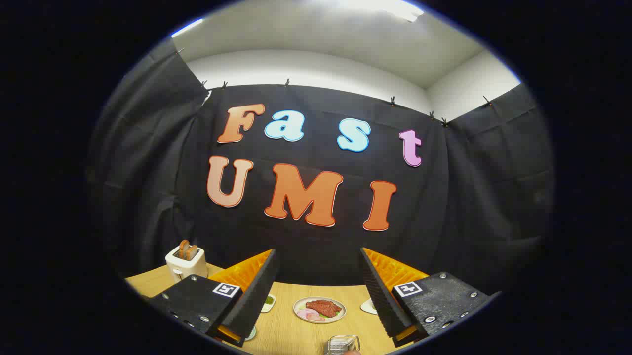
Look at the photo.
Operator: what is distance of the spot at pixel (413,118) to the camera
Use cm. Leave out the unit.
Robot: 104.0
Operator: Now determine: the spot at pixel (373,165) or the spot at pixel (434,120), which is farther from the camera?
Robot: spot at pixel (434,120)
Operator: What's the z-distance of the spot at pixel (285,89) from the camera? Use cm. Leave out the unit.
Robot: 101.2
